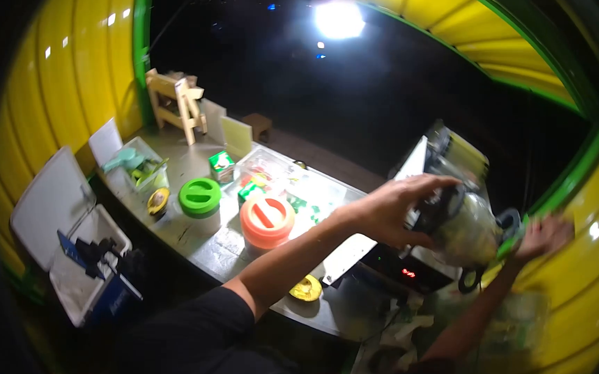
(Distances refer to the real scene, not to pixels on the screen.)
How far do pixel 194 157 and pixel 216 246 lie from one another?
0.451m

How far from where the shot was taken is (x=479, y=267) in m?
0.240

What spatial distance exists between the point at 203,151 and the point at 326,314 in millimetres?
842

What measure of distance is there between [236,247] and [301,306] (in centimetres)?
28.1

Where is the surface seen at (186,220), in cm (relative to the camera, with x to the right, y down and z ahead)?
(-41.1, 12.1, 69.2)

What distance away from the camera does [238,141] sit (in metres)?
0.847

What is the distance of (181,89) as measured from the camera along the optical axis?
66.7cm

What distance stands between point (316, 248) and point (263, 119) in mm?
2236

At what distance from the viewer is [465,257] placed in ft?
0.811

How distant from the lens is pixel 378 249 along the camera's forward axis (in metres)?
0.394

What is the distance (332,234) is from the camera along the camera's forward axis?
11.84 inches

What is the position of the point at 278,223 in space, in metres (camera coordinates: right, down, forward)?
(-0.052, 0.088, 0.509)

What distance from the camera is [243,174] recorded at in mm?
801

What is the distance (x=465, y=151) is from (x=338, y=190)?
0.480 meters

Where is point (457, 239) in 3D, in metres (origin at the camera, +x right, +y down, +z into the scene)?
(0.230, 0.079, 0.247)

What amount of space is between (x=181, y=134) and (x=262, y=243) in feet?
2.516

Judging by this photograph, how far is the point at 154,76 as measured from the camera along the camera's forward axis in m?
0.694

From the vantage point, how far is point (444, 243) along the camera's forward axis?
259mm
